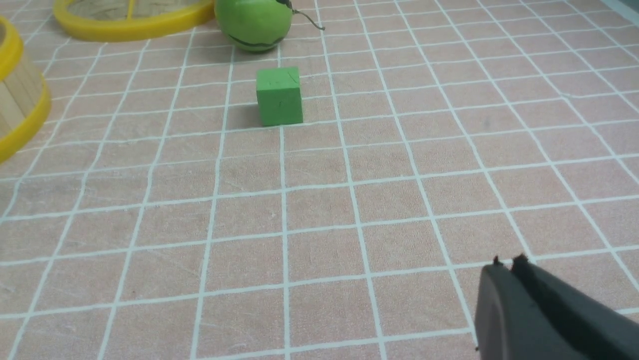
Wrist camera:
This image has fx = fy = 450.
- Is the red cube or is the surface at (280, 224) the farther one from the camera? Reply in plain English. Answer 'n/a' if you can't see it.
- n/a
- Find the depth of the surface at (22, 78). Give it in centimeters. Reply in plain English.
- The camera's distance to the surface at (22, 78) comes out to 37.1 centimetres.
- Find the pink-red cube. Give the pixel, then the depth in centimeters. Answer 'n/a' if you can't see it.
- n/a
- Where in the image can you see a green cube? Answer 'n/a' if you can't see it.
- (279, 96)
